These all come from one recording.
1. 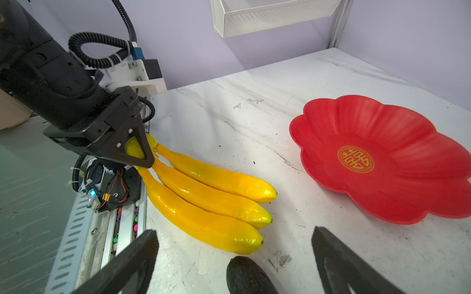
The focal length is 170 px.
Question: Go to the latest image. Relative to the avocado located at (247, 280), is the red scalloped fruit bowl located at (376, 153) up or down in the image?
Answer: Up.

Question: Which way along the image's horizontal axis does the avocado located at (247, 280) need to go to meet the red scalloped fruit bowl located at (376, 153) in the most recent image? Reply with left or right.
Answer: Right.

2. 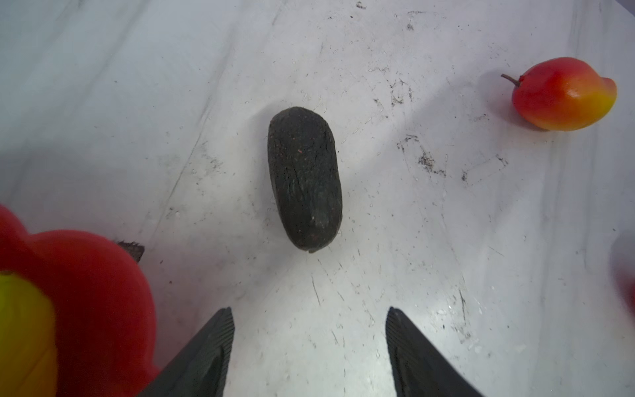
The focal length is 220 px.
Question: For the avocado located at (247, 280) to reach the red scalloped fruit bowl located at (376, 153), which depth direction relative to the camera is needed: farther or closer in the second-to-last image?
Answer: Farther.

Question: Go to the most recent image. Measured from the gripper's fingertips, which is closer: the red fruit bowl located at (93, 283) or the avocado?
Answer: The avocado.

